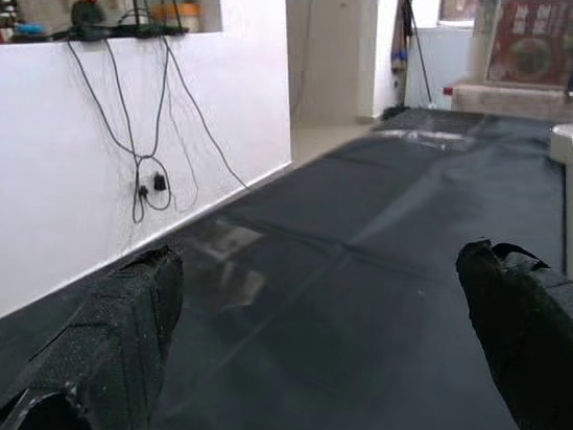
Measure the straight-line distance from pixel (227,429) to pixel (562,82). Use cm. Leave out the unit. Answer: 110.4
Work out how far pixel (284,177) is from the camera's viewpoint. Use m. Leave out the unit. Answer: 0.469
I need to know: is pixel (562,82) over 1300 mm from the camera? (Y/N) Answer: N
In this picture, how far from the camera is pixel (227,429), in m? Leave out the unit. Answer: 0.186
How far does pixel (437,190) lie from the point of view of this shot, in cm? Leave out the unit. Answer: 43.2
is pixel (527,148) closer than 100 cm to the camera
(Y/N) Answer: Y
